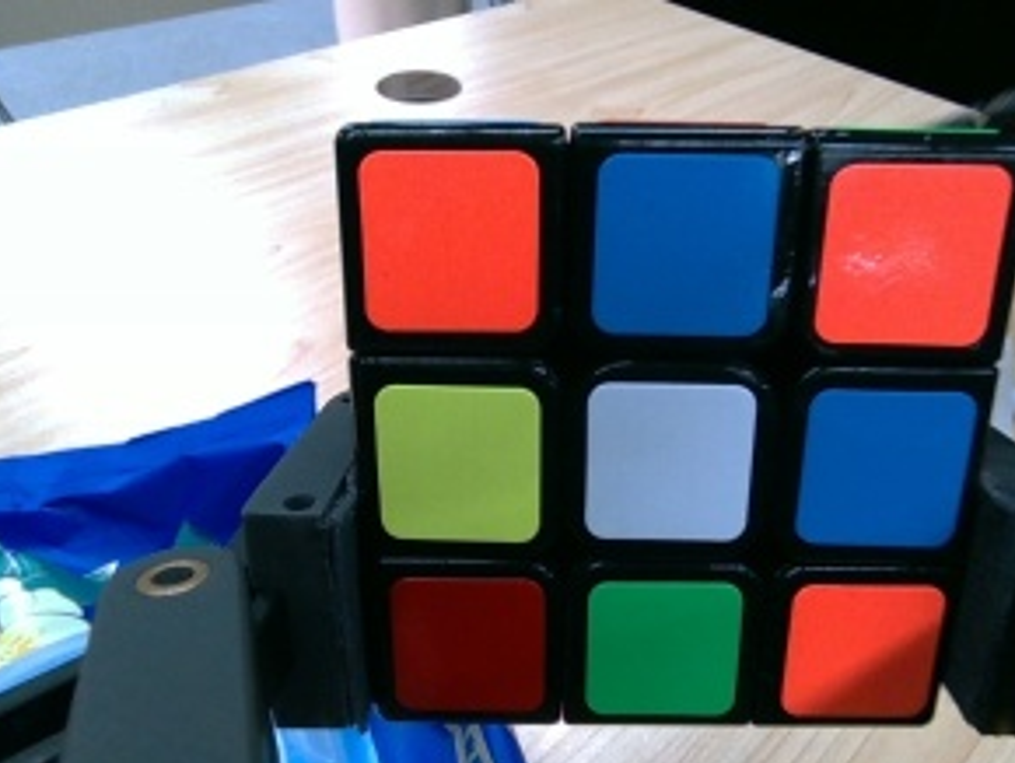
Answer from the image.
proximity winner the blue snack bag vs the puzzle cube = The puzzle cube
